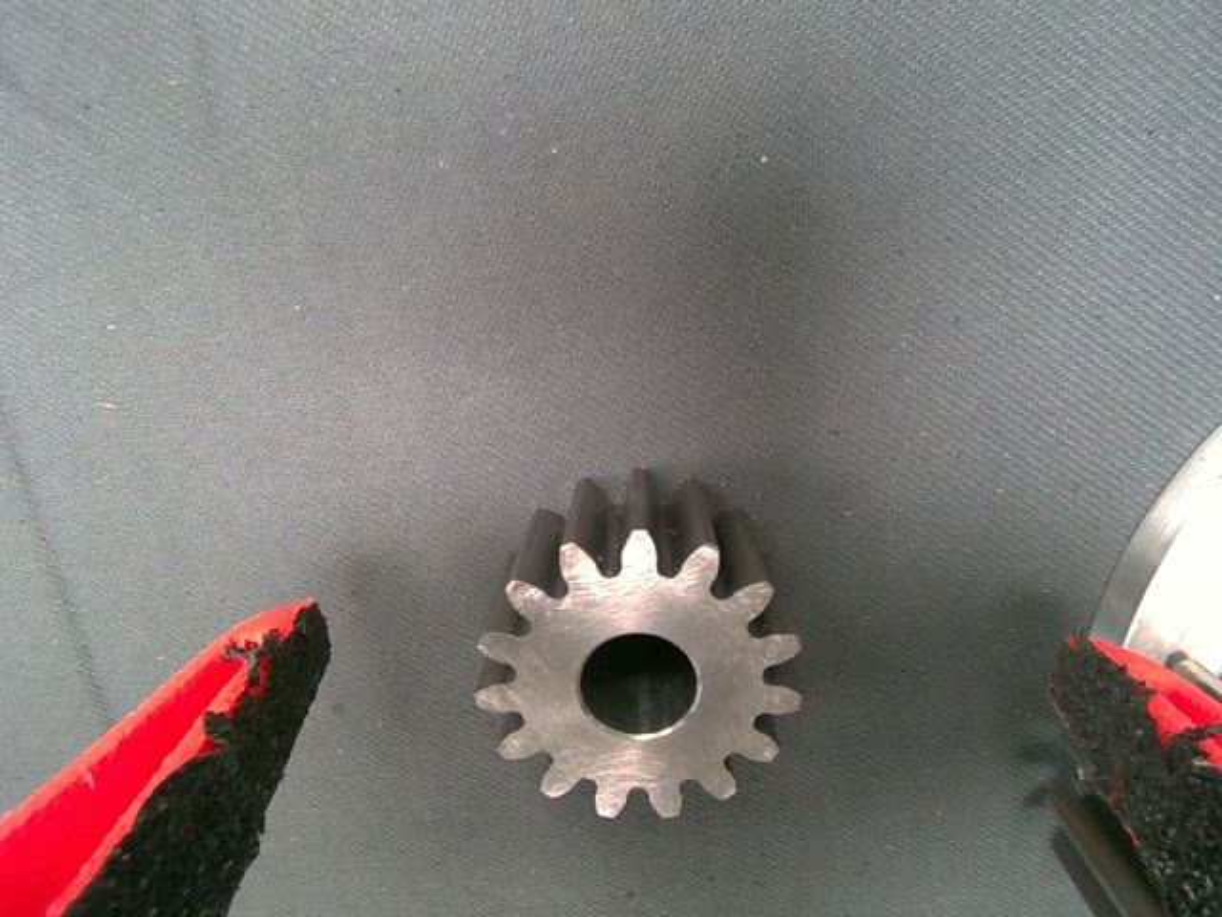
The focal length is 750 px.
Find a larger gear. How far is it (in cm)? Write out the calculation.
Pixel: (638, 686)
Endpoints: (507, 589), (793, 712)
Span in pixels = √((793 - 507)² + (712 - 589)²) = 311 px
Physical span ≈ 4.0 cm
Depth = focal length × physical span / span in pixels = 750 × 4.0 / 311 = 9.6 cm
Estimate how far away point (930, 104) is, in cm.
9.8
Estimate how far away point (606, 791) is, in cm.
10.0
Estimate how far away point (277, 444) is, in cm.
11.2
